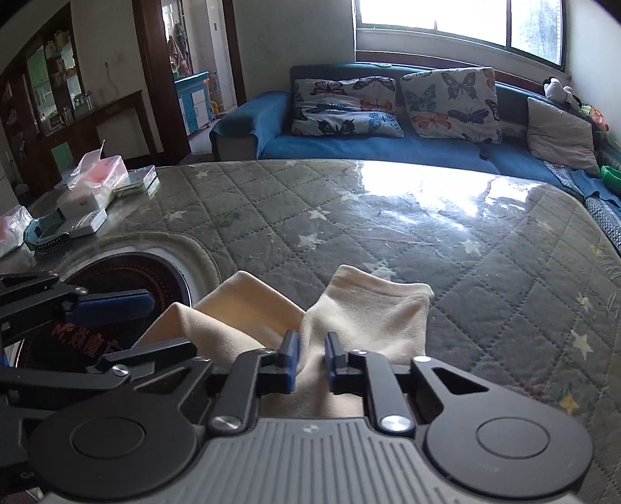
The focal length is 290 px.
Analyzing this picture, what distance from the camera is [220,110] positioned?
3.69 m

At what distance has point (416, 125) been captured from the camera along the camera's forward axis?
1.45 metres

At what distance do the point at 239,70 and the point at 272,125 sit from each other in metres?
0.80

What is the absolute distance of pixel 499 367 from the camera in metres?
0.15

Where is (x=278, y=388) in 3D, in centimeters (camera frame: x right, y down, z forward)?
(-1.0, 4.4, 8.6)

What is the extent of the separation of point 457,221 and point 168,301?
0.29 m

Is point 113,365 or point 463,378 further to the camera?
point 113,365

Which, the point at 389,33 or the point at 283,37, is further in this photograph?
the point at 389,33

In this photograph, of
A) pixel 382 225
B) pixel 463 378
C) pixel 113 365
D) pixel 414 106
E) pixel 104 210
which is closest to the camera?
pixel 463 378

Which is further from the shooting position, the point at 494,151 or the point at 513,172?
the point at 494,151

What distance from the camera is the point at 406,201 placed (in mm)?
308

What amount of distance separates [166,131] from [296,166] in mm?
2281

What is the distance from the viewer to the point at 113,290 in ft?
0.79

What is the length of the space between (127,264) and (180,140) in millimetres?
2445

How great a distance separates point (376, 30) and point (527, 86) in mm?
1319

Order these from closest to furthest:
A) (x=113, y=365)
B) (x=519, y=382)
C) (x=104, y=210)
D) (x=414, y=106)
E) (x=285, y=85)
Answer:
(x=113, y=365) → (x=519, y=382) → (x=104, y=210) → (x=414, y=106) → (x=285, y=85)

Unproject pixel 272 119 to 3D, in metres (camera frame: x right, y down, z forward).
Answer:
(-0.189, -0.674, 1.343)

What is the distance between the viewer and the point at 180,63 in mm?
2823

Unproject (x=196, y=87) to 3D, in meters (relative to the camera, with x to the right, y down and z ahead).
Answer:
(-1.287, -1.891, 2.718)

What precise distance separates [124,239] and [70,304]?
21.8cm

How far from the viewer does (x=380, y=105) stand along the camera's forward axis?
1.48m

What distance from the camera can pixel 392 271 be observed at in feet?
0.75

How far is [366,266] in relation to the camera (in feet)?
0.77
